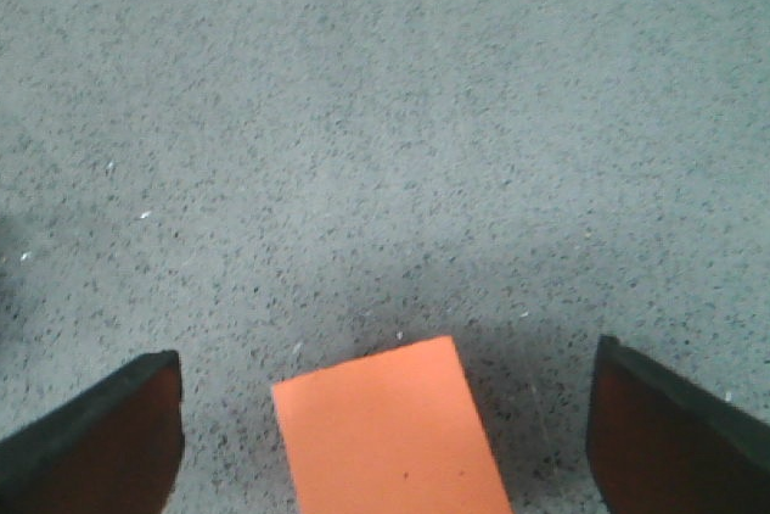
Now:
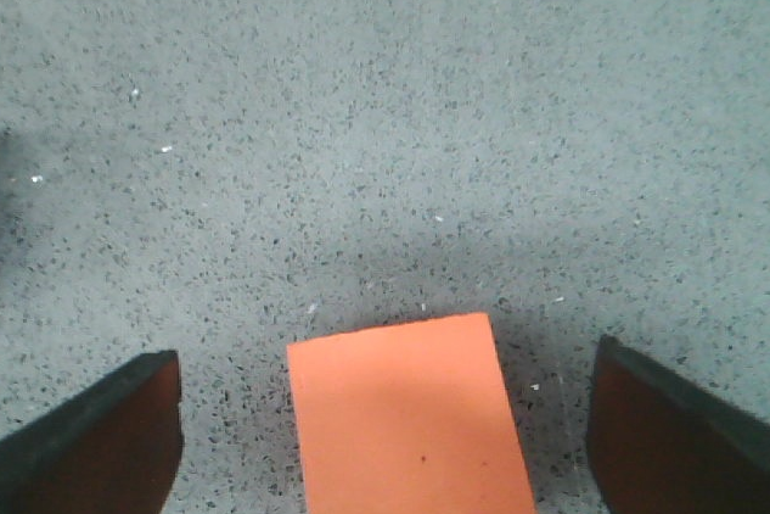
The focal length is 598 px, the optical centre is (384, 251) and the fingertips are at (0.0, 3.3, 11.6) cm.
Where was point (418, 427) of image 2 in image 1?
[398, 446]
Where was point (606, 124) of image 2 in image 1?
[550, 148]
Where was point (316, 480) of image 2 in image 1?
[310, 506]
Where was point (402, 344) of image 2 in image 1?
[377, 372]
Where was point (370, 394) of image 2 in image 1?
[352, 421]
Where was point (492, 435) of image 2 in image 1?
[466, 447]
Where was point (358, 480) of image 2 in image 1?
[348, 501]
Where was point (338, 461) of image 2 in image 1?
[329, 485]
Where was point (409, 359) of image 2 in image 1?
[384, 386]
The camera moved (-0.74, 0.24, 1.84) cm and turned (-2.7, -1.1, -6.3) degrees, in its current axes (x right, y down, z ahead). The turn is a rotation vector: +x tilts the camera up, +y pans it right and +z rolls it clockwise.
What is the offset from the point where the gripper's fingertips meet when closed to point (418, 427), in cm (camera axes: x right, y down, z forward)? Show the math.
Match in image 1: (398, 446)
Lens distortion: small
Corrected for the turn = (398, 446) rotated by (2.7, 1.1, 6.3) degrees = (390, 416)
Parallax in x = 390 - 418 = -28 px
Pixels from centre = 390 - 384 = 6 px
Depth = (focal length · move right - pixels from centre · move ahead) / parallax = (598 · (-0.74) - 6 · 1.84) / (-28) = (-442.52 - 11.04) / (-28) = -453.56 / (-28) = 16.2 cm
Right of the camera = (x - centre x) · depth / focal length = (418 - 384) · 16.2 / 598 = 0.9 cm
Down from the camera = (y - centre y) · depth / focal length = (427 - 251) · 16.2 / 598 = 4.8 cm
From the fingertips = (right, down, depth) - fingertips = (0.9, 4.8, 16.2) - (0.0, 3.3, 11.6) = (0.9, 1.5, 4.6) cm
Between the fingers? no
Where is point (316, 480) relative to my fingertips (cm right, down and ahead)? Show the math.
Match in image 1: (310, 506)
Lens distortion: small
Corrected for the turn = (310, 506) rotated by (2.7, 1.1, 6.3) degrees = (297, 464)
Parallax in x = 297 - 316 = -19 px
Pixels from centre = 297 - 384 = -87 px
Depth = (focal length · move right - pixels from centre · move ahead) / parallax = (598 · (-0.74) - (-87) · 1.84) / (-19) = (-442.52 - (-160.08)) / (-19) = -282.44 / (-19) = 14.9 cm
Right of the camera = (x - centre x) · depth / focal length = (316 - 384) · 14.9 / 598 = -1.7 cm
Down from the camera = (y - centre y) · depth / focal length = (480 - 251) · 14.9 / 598 = 5.7 cm
From the fingertips = (right, down, depth) - fingertips = (-1.7, 5.7, 14.9) - (0.0, 3.3, 11.6) = (-1.7, 2.4, 3.3) cm
Between the fingers? no
